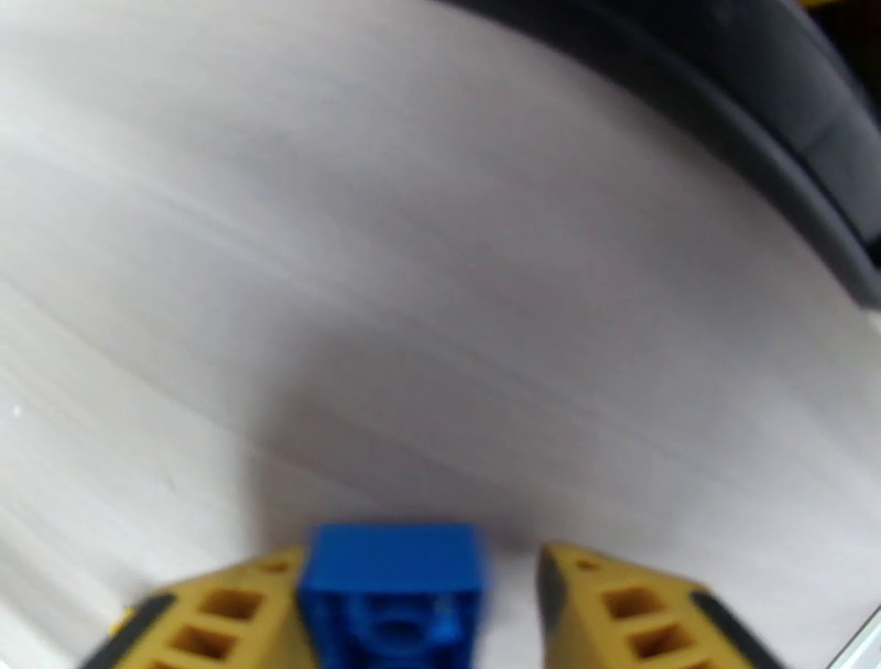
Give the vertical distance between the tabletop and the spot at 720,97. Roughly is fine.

It's 3 cm up.

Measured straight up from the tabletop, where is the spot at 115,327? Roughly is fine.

Its height is 0 cm.

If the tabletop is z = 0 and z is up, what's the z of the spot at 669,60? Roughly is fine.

It's 3 cm up.

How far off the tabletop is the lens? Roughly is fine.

The camera is at 8 cm.

